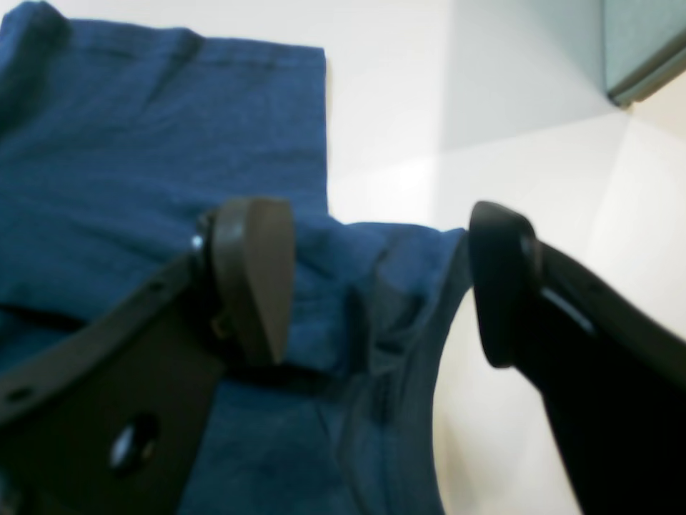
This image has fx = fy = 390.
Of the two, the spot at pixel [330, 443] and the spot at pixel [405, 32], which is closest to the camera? The spot at pixel [330, 443].
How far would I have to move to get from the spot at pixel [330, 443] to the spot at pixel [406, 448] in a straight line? 1.5 in.
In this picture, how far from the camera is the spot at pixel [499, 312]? 3.5 in.
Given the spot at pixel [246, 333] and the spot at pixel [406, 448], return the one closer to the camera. The spot at pixel [246, 333].
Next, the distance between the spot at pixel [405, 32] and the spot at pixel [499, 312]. 8.9 in.
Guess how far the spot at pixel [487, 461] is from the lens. 7.6 in.
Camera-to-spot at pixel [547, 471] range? 7.8 in.
